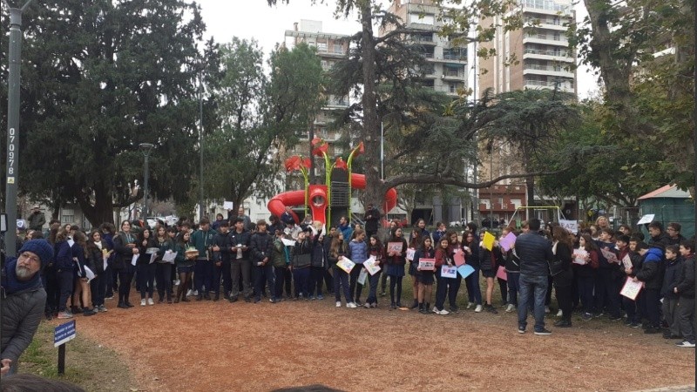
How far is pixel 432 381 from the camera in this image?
713 cm

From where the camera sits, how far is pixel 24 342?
15.6 feet

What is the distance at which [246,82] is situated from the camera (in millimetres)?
35219

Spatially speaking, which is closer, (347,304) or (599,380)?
(599,380)

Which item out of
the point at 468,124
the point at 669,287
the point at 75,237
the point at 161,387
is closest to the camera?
the point at 161,387

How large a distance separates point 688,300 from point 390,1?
11048mm

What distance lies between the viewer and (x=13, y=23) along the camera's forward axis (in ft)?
29.1

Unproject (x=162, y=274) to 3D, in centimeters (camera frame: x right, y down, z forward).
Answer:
(-425, 180, 1302)

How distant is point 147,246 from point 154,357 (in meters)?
4.65

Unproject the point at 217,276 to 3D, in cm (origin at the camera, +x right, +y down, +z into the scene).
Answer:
(-311, 191, 1351)

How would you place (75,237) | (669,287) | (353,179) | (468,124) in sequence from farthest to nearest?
(353,179)
(468,124)
(75,237)
(669,287)

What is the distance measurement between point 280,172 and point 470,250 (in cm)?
2725

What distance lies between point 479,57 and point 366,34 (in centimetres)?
775

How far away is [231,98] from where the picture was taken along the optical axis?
35.1 m

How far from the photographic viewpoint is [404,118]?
21328 millimetres

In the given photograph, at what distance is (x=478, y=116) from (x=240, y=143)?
1845 centimetres

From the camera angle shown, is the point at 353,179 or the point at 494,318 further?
the point at 353,179

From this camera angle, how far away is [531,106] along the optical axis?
18219mm

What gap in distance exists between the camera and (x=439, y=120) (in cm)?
1984

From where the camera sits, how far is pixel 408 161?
21.9 m

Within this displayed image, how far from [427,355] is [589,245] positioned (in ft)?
14.8

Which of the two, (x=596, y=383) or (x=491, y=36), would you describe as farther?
(x=491, y=36)

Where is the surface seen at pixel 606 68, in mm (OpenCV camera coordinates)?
(5121, -2531, 11289)
